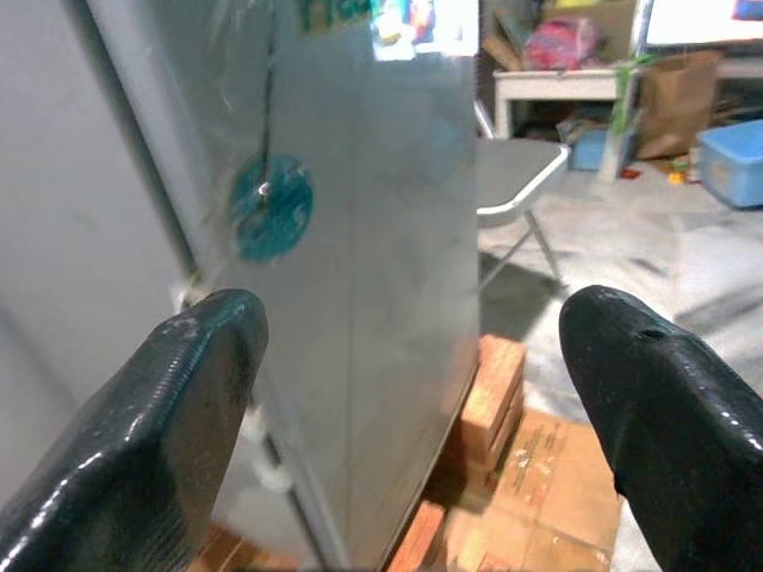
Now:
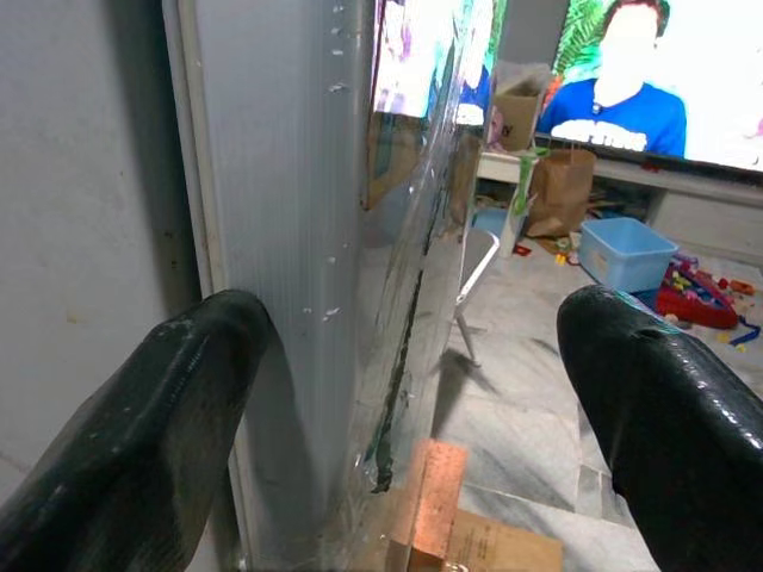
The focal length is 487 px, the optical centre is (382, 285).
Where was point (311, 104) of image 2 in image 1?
out of view
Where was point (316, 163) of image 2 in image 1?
out of view
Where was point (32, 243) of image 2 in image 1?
out of view
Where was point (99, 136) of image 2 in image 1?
out of view
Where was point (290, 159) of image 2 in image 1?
out of view
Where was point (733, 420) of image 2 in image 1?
on the gripper
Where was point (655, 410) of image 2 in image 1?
on the gripper
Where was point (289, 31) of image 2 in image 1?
out of view
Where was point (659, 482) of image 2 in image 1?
on the gripper
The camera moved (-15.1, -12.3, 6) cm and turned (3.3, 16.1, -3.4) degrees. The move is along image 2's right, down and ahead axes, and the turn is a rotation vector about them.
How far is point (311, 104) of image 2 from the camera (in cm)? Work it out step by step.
Match in image 1: out of view, so can't triangulate
Depth by eye ≈ 7.8 cm
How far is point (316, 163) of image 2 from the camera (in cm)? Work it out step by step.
Match in image 1: out of view, so can't triangulate
Depth by eye ≈ 8.2 cm
